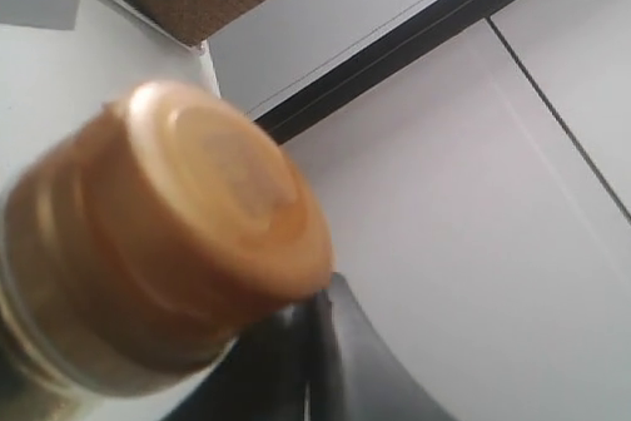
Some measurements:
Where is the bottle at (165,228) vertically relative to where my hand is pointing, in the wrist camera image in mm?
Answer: Nudge it 37 millimetres up.
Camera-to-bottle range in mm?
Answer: Somewhere near 75 millimetres.
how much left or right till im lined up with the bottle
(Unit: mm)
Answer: Close to 17 millimetres left.
